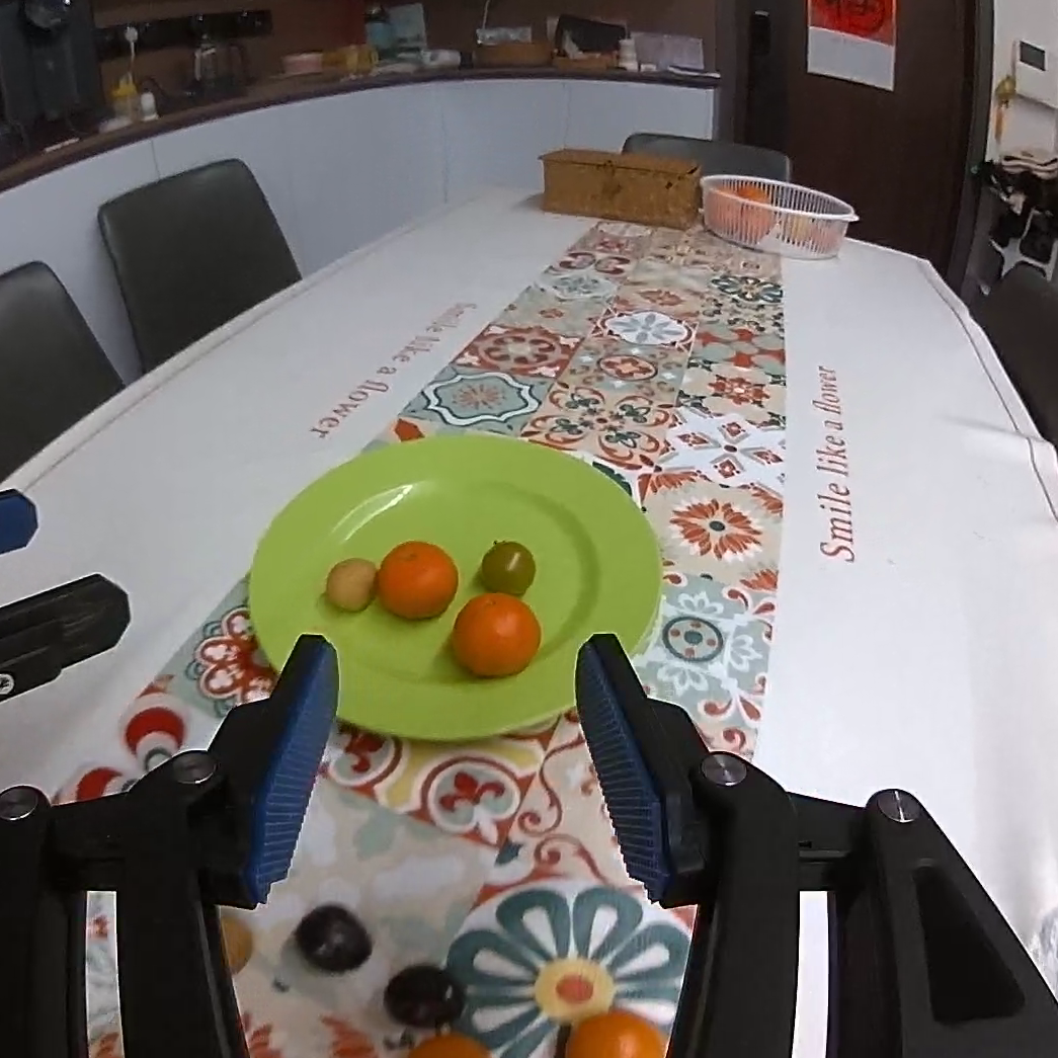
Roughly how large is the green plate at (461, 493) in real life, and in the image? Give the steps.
Real size ≈ 21.3 cm
Edge pixels: (249, 587), (659, 587)
Apparent size = 659 − 249 = 410 px
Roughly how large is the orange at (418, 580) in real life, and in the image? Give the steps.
Real size ≈ 4.0 cm
Edge pixels: (379, 568), (455, 593)
Apparent size = √((455 − 379)² + (593 − 568)²) = 80 px
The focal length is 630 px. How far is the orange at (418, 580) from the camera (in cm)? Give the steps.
Distance = focal length × real size ÷ apparent size = 630 × 4.0 ÷ 80 = 31.5 cm
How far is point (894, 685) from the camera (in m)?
0.253
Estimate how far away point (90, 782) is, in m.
0.241
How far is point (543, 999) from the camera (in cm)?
16.6
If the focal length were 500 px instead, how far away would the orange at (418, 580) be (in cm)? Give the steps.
Distance = focal length × real size ÷ apparent size = 500 × 4.0 ÷ 80 = 25.0 cm
